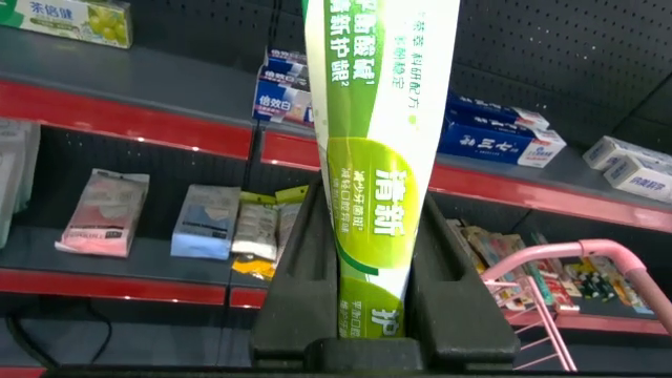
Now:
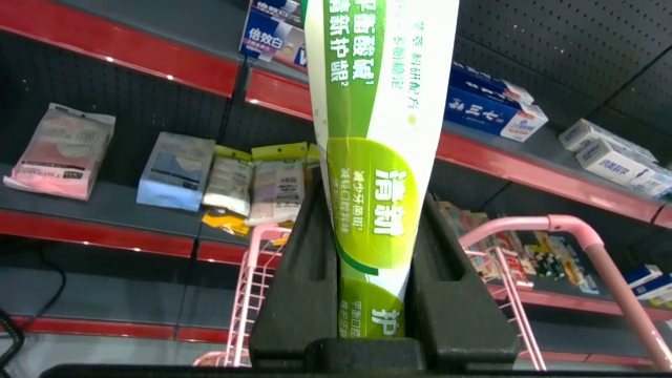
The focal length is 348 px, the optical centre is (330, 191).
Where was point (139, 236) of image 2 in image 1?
[175, 288]
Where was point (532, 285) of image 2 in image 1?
[578, 308]
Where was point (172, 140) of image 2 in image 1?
[201, 191]
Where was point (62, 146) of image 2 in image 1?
[104, 208]
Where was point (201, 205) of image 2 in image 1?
[230, 252]
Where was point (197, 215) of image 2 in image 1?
[227, 263]
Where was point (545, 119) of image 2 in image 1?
[563, 143]
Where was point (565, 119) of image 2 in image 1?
[587, 137]
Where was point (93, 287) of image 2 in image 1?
[137, 335]
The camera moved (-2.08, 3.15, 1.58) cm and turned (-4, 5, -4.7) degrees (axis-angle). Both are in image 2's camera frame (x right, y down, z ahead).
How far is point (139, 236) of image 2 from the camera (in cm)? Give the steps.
Same point in image 1: (175, 288)
Lens distortion: small
Corrected for the turn = (175, 288) rotated by (4, -5, 4.7) degrees = (133, 251)
Disparity in y = 251 - 236 = 15 px
Pixels from centre = 251 - 191 = 60 px
Depth = (focal length · move down - pixels from centre · move ahead) / disparity = (348 · 3.15 - 60 · 1.58) / 15 = (1096.2 - 94.8) / 15 = 1001.4 / 15 = 66.8 cm
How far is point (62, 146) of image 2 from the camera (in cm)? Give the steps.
Same point in image 1: (104, 208)
Lens distortion: small
Corrected for the turn = (104, 208) rotated by (4, -5, 4.7) degrees = (58, 163)
Disparity in y = 163 - 146 = 17 px
Pixels from centre = 163 - 191 = -28 px
Depth = (focal length · move down - pixels from centre · move ahead) / disparity = (348 · 3.15 - (-28) · 1.58) / 17 = (1096.2 - (-44.24)) / 17 = 1140.44 / 17 = 67.1 cm
